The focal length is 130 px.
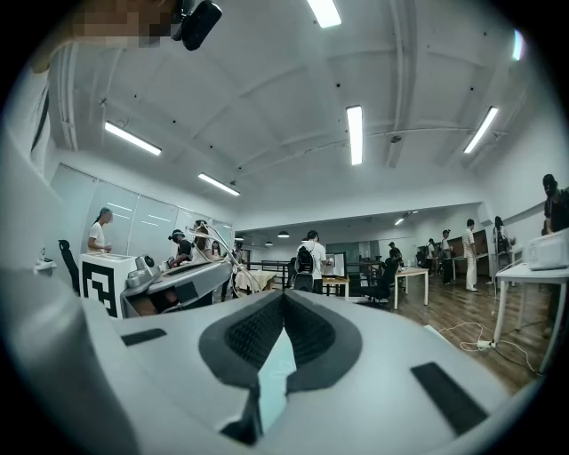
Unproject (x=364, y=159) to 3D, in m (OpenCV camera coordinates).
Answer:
(1.966, -1.632, 2.841)

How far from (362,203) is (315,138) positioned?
75.29 inches

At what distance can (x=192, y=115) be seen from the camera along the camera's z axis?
186.9cm

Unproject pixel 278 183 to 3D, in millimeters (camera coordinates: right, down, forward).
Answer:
(-189, -1355, 4217)

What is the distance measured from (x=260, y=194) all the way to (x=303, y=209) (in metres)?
1.710

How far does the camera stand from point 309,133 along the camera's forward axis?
8.157ft

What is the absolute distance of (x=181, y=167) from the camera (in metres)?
3.257

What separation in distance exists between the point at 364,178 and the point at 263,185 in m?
3.133

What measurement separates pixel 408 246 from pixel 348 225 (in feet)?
8.403

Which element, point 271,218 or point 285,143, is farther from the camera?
point 271,218

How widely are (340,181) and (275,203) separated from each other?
2.021 m

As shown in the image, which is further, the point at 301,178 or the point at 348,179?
the point at 301,178

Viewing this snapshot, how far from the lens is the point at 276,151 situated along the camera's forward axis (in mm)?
3025

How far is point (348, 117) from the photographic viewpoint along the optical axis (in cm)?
132.6

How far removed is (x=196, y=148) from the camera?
2688mm

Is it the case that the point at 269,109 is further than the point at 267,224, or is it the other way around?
the point at 267,224

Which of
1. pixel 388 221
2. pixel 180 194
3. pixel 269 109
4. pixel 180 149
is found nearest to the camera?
pixel 269 109

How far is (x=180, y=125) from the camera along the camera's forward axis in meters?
2.013

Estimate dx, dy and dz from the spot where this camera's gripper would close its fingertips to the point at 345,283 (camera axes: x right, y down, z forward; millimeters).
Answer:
(978, 869, 1834)

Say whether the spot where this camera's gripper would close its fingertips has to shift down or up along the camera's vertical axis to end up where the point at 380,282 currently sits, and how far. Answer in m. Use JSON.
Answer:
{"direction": "down", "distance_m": 1.112}

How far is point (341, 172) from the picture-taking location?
10.933ft

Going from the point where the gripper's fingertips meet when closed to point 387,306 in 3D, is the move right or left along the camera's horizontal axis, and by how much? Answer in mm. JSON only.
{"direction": "right", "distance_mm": 2028}

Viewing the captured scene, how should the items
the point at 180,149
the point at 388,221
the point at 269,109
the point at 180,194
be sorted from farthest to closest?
the point at 388,221
the point at 180,194
the point at 180,149
the point at 269,109

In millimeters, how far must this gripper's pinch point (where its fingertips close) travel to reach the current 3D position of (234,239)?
5072

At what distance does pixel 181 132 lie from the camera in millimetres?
2190

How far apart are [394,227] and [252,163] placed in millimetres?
5460

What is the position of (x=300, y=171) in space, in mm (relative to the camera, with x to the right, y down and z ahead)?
(449, -1580, 3721)
